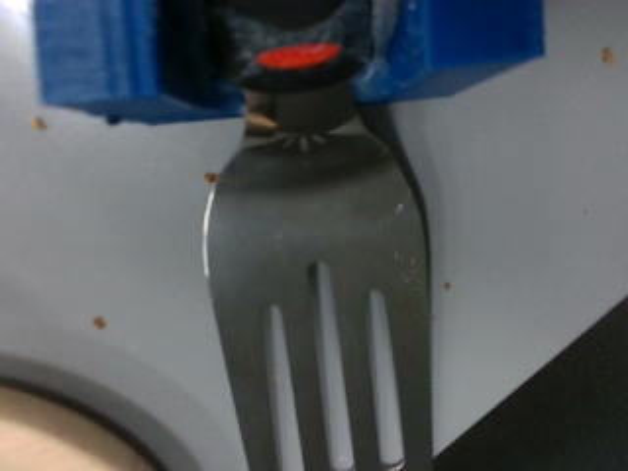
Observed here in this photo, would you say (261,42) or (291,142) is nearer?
(261,42)

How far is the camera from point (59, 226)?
0.11m

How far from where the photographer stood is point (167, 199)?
0.11 m

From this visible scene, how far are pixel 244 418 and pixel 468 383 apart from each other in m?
0.05

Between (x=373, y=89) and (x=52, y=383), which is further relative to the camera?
(x=52, y=383)

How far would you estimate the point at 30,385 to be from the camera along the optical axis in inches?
4.95

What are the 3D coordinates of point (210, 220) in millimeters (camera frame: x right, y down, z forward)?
(-21, -2, 112)

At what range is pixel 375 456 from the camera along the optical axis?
0.455 feet

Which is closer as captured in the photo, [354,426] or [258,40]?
[258,40]

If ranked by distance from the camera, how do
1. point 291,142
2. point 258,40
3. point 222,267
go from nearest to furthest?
point 258,40
point 291,142
point 222,267

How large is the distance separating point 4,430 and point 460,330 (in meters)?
0.09

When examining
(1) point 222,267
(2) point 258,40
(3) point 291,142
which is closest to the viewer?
(2) point 258,40

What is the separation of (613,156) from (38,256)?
11.2 cm

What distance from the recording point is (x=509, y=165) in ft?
0.38

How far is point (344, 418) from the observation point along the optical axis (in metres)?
0.14

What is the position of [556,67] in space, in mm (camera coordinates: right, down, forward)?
(42, -30, 109)

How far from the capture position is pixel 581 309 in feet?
0.42

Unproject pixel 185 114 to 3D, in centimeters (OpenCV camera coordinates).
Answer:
(-1.9, -1.7, 8.5)

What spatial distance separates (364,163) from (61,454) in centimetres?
7.9

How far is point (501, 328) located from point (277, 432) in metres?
0.06

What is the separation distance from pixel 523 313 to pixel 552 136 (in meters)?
0.04

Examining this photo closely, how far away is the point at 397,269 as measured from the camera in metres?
0.12

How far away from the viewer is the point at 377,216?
0.11 metres
